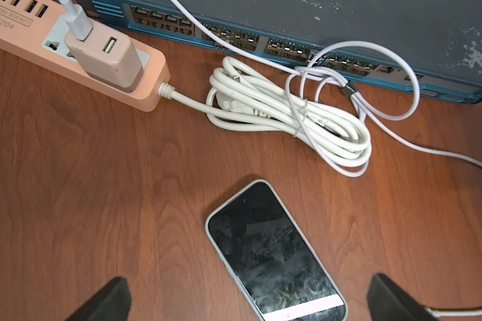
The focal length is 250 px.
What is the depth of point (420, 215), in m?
0.279
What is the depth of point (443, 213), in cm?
28.5
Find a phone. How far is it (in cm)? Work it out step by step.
Pixel: (280, 276)
Edges: (243, 294), (312, 249)
Span in the image = √((312 - 243)² + (294 - 249)²) = 82 px
Physical span ≈ 7.4 cm
Depth = focal length × physical span / span in the image = 250 × 7.4 / 82 = 22.6 cm
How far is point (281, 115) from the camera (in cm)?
24.0
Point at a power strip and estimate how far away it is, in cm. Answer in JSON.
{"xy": [16, 17], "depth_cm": 21.4}
